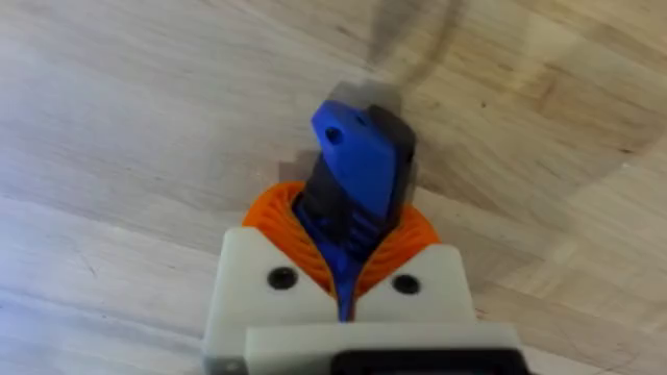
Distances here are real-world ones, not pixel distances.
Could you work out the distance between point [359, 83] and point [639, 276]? approx. 215 mm
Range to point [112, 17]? approx. 164 mm
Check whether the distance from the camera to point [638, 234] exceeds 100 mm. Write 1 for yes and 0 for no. 1
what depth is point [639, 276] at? approx. 237 mm
